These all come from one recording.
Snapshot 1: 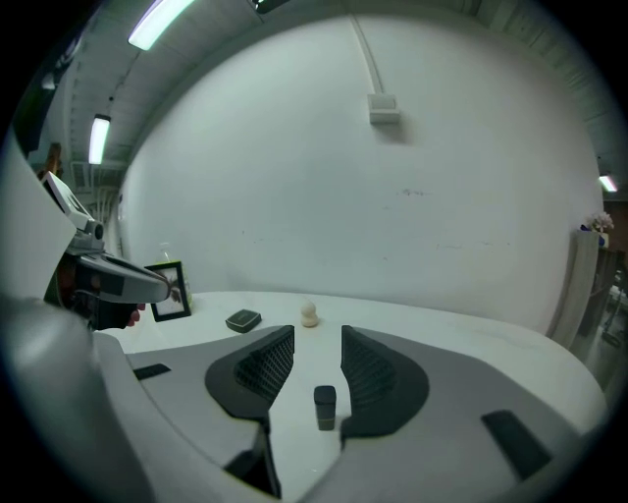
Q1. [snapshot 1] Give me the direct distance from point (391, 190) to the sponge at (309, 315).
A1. distance from point (391, 190) to the sponge at (309, 315) is roughly 0.399 metres

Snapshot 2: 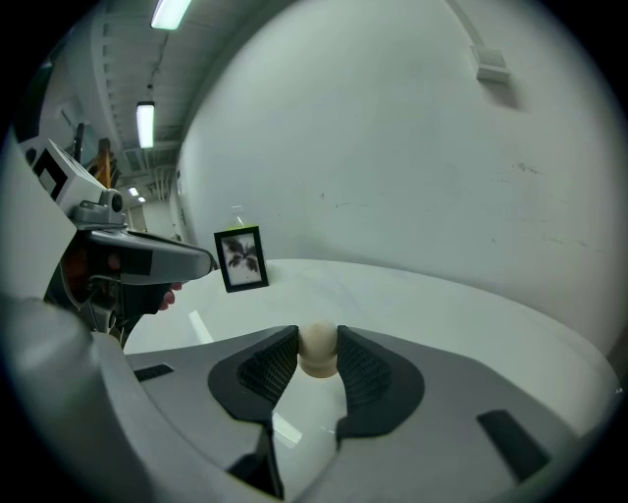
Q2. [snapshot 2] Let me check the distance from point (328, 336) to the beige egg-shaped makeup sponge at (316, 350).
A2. Going straight from point (328, 336) to the beige egg-shaped makeup sponge at (316, 350) covers 0.015 metres.

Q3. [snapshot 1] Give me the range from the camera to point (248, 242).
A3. The distance between the lens and point (248, 242) is 0.552 metres.

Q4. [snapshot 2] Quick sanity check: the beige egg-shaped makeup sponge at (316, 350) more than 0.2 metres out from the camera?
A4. no

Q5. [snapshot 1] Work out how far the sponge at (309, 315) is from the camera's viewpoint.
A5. The distance from the camera to the sponge at (309, 315) is 0.319 metres.

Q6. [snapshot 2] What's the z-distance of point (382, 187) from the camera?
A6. As far as I can tell, point (382, 187) is 0.377 metres from the camera.

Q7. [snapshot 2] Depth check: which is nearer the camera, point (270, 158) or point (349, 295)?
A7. Out of point (270, 158) and point (349, 295), closest to the camera is point (349, 295).

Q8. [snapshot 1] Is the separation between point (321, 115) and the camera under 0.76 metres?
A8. yes

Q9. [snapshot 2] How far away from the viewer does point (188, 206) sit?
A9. Along the camera's viewing axis, point (188, 206) is 2.109 metres out.

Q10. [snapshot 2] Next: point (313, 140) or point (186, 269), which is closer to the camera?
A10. Looking at point (313, 140) and point (186, 269), what sits nearer the lens is point (186, 269).

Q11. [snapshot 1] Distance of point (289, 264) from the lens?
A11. Measured from the camera, point (289, 264) is 0.511 metres away.

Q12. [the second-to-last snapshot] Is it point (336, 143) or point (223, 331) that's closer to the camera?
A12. Of point (336, 143) and point (223, 331), the camera is closer to point (223, 331).

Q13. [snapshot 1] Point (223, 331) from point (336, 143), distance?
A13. As the crow flies, point (223, 331) to point (336, 143) is 0.609 metres.

